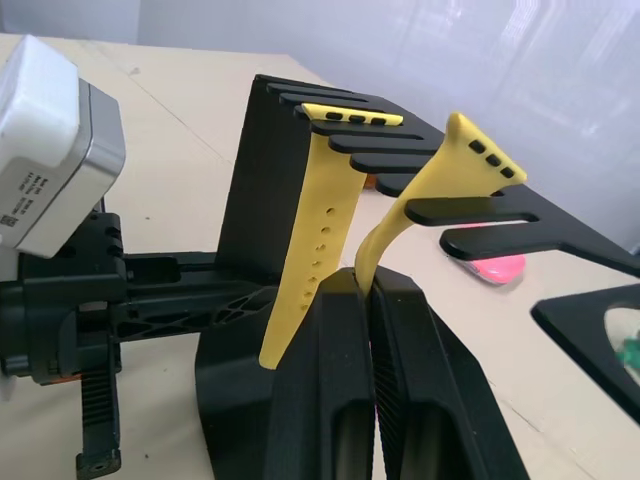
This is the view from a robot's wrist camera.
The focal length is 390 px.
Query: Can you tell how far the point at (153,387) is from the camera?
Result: Around 215 mm.
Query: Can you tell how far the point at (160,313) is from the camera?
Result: Around 147 mm.
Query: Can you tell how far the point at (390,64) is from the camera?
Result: Around 843 mm.
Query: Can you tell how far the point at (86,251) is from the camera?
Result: Around 129 mm.
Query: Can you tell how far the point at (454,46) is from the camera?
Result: Around 768 mm.
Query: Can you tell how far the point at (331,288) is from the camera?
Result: Around 80 mm.
